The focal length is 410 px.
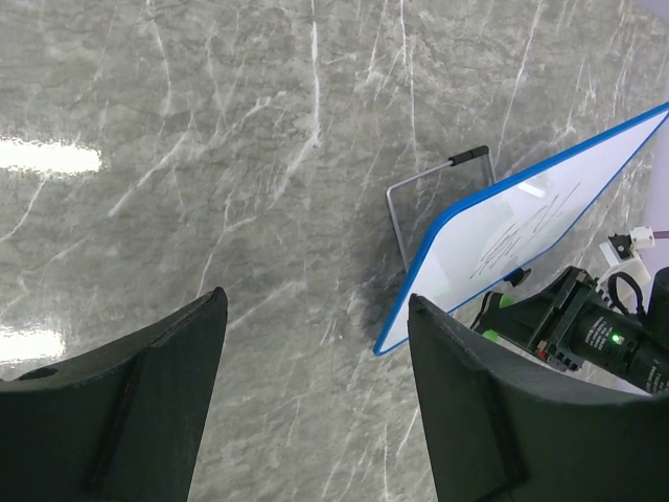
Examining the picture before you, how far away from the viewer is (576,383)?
0.073 meters

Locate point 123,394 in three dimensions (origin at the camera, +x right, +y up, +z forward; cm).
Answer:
(-4.0, -2.7, 7.8)

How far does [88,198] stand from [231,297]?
12.9 centimetres

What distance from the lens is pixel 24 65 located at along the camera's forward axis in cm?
25.5

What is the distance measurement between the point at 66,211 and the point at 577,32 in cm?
61.4

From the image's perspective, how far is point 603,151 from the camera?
0.330 metres

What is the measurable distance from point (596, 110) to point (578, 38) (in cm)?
10.3

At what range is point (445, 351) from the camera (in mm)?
97

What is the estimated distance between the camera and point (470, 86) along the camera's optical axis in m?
0.444

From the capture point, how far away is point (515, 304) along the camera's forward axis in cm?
46.6

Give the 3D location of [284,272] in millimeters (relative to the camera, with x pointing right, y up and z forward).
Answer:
(-43, -17, 364)

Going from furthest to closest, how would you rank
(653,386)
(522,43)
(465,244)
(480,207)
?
(522,43), (653,386), (465,244), (480,207)

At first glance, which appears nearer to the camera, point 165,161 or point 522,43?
point 165,161

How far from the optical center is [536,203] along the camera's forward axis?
0.333m

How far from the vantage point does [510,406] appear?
0.206 ft

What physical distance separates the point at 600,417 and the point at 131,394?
79mm
